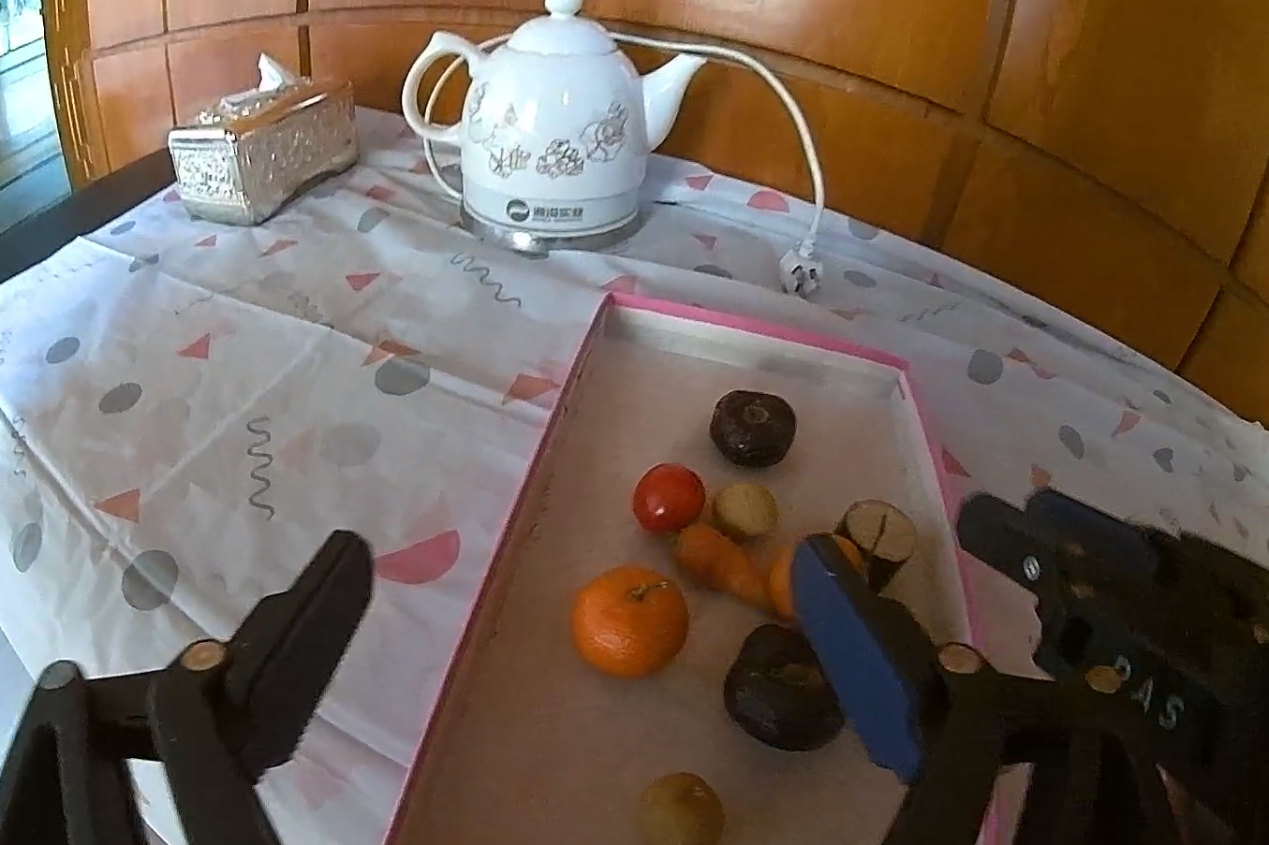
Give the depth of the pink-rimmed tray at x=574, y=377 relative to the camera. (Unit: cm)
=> I'd estimate 27.5 centimetres.
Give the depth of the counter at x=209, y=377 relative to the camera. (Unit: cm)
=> I'd estimate 28.6 centimetres.
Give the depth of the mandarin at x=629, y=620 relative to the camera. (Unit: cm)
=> I'd estimate 16.7 centimetres.
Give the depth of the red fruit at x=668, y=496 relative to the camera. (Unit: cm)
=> I'd estimate 22.1 centimetres.
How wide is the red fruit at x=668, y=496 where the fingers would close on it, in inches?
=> About 1.2 inches.
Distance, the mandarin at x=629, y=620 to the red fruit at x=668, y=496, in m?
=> The distance is about 0.065 metres.
